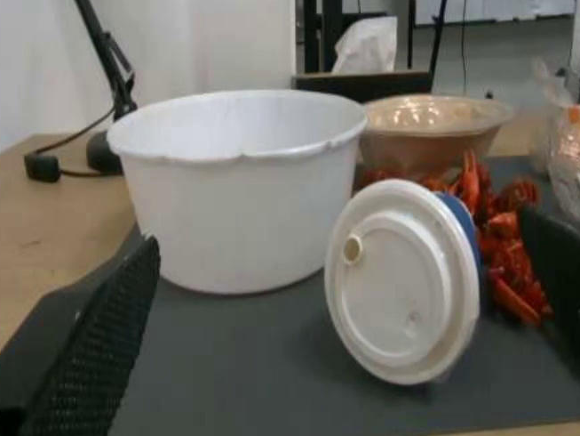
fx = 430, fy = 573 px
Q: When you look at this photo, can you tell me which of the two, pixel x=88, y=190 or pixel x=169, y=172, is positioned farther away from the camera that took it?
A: Pixel x=88, y=190.
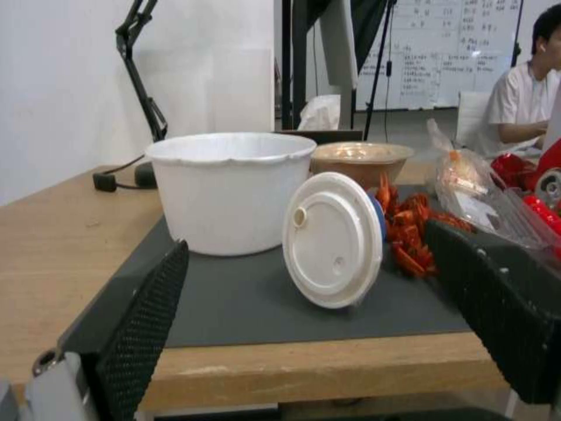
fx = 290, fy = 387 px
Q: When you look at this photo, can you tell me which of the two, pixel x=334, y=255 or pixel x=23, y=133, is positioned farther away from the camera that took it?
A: Pixel x=23, y=133.
